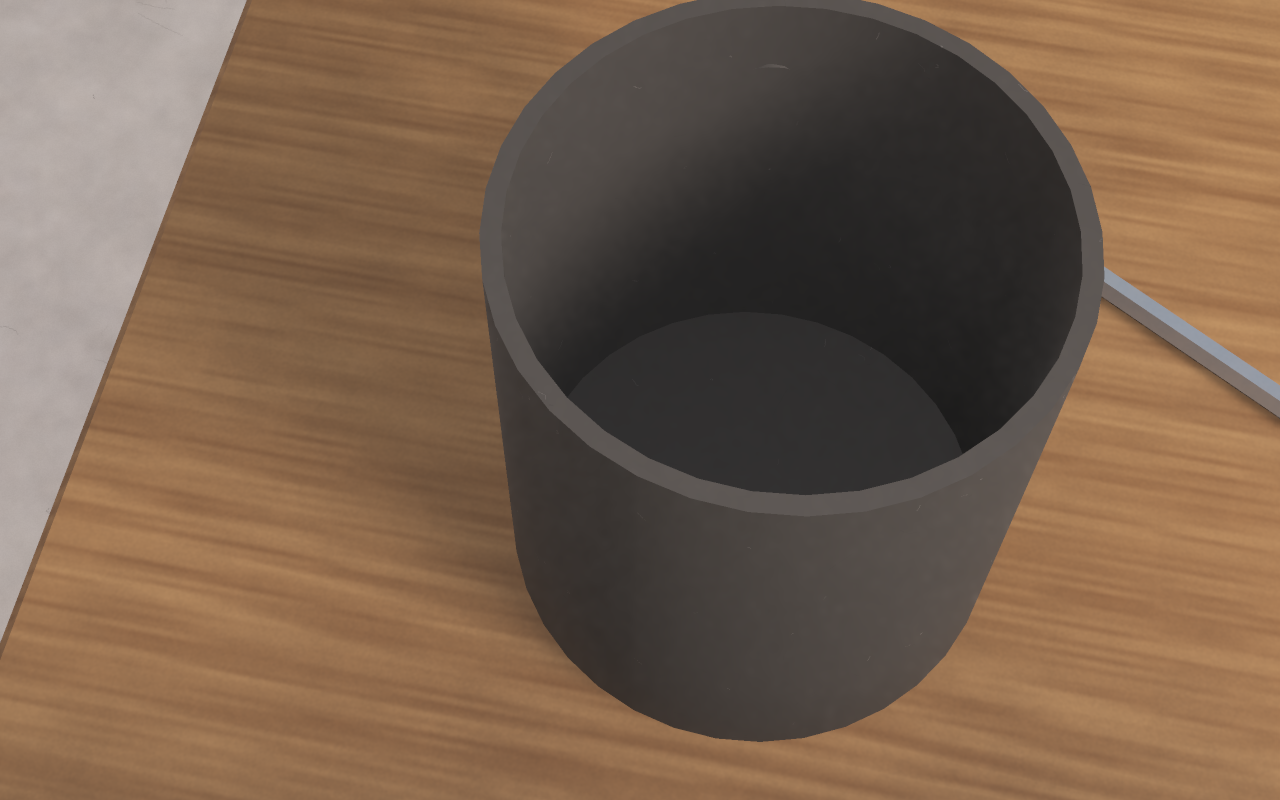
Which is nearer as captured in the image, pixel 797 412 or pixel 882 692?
pixel 882 692

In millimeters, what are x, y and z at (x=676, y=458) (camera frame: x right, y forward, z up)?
(7, 341, -11)

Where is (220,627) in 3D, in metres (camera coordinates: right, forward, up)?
(-0.074, 0.329, -0.040)

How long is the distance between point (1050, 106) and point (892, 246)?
0.082 meters

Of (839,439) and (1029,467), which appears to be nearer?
(1029,467)

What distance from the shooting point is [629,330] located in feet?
1.143

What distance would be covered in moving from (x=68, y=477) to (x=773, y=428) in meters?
0.130

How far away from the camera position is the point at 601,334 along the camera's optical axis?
0.342 m

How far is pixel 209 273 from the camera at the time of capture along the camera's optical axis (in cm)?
36.4

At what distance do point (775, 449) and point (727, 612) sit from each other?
7.7 cm

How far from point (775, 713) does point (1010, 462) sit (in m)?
0.078

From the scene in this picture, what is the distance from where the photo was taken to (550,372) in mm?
329

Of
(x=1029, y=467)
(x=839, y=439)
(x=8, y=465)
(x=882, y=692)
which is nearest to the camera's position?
(x=1029, y=467)

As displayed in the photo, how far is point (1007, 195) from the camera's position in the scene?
0.285 m

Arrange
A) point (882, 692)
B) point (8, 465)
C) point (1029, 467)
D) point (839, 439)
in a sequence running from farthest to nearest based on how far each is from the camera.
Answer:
point (8, 465) → point (839, 439) → point (882, 692) → point (1029, 467)

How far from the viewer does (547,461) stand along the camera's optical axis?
26.1 centimetres

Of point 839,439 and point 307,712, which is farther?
point 839,439

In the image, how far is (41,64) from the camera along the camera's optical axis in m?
1.367

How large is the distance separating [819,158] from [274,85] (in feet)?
0.434

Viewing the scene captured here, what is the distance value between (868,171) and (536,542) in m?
0.082

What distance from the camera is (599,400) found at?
0.346 metres

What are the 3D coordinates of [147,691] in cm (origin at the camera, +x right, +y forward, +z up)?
(-8.6, 32.3, -5.1)

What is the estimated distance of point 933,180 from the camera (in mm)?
300
